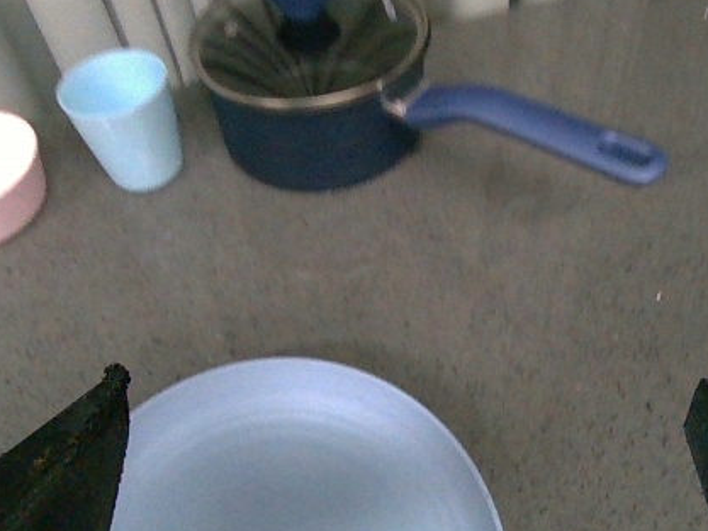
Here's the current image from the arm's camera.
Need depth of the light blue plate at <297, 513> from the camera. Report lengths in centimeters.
It's 33.8 cm away.
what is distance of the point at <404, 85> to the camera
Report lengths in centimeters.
About 43.7 cm.
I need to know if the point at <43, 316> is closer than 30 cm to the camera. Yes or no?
No.
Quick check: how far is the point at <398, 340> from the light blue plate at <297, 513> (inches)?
Roughly 4.6 in in a straight line.
